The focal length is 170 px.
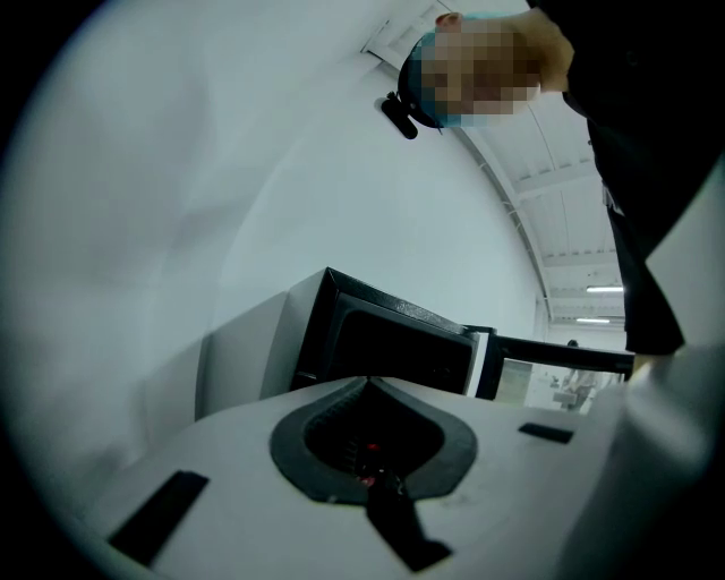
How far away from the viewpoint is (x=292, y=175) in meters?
0.418

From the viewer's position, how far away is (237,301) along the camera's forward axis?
348mm

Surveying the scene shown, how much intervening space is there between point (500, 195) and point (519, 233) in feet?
2.871

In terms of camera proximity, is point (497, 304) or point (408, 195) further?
point (497, 304)

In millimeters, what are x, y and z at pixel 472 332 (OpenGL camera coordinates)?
(228, -90, -315)

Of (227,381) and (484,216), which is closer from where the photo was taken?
(227,381)

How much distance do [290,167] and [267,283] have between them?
0.343 meters

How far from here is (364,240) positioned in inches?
22.00

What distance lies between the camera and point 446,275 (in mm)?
826

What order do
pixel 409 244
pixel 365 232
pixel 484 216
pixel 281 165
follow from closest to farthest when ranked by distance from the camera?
pixel 281 165 < pixel 365 232 < pixel 409 244 < pixel 484 216

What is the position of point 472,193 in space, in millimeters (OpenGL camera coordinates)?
(838, 739, -1078)

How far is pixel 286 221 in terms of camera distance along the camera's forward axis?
1.368 feet

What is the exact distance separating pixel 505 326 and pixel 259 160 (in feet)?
7.247

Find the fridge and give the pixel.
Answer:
(385, 339)

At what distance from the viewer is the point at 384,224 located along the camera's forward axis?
0.610m

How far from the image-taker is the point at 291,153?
0.409 metres

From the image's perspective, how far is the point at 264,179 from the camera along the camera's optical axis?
37.1cm

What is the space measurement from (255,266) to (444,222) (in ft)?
2.906
